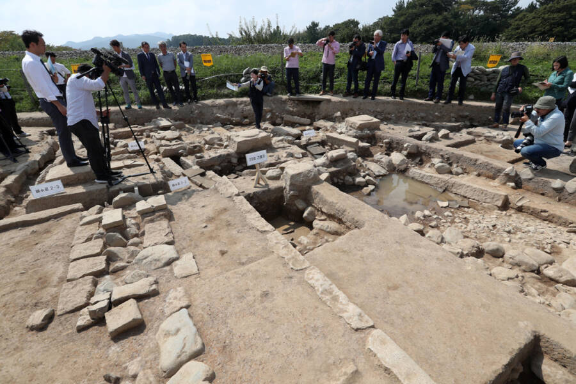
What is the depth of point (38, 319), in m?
2.301
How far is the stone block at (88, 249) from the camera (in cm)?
306.8
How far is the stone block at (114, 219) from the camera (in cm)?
349.2
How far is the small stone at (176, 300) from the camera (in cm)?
243.8
